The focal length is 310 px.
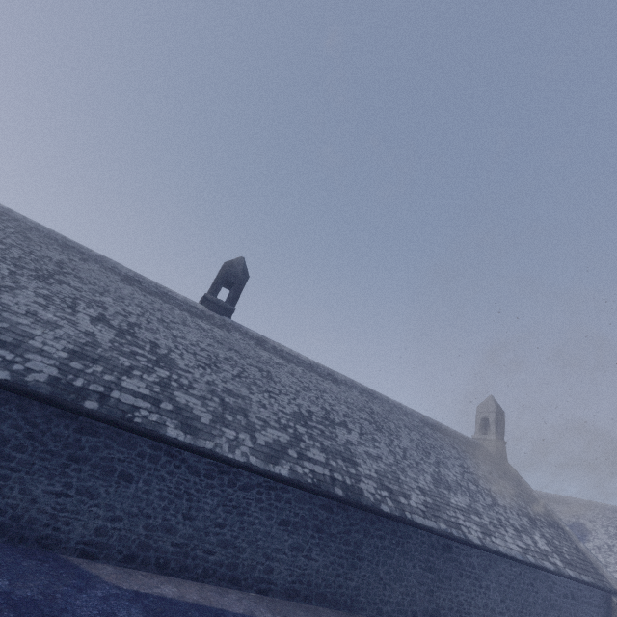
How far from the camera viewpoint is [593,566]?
16.5 m

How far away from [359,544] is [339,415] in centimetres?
538

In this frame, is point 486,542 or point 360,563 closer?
point 360,563

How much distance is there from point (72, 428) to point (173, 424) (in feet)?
7.62

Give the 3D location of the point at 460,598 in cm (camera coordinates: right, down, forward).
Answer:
(562, 1073, 1142)

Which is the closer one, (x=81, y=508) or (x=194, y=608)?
(x=194, y=608)

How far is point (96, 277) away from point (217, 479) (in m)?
10.1

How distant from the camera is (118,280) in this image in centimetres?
1420

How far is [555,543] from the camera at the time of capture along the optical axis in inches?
642

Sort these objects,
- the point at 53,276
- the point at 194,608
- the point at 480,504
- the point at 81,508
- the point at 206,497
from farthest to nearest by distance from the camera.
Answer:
the point at 480,504 → the point at 53,276 → the point at 206,497 → the point at 81,508 → the point at 194,608

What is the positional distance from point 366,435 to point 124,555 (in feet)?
33.6

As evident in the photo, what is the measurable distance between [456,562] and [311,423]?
7448 millimetres

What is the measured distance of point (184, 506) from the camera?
827 cm

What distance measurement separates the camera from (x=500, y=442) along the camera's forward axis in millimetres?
23219

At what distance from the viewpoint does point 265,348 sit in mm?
17078

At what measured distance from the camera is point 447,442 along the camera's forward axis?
1972 centimetres

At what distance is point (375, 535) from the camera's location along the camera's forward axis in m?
10.6

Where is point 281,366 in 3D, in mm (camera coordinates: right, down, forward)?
(-1392, 3063, 16203)

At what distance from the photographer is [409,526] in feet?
37.1

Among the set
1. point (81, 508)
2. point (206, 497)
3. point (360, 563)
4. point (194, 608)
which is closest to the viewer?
point (194, 608)

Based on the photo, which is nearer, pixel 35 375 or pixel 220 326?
pixel 35 375

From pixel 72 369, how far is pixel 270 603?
27.0ft

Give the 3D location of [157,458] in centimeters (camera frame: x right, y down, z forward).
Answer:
(-405, 403, 829)
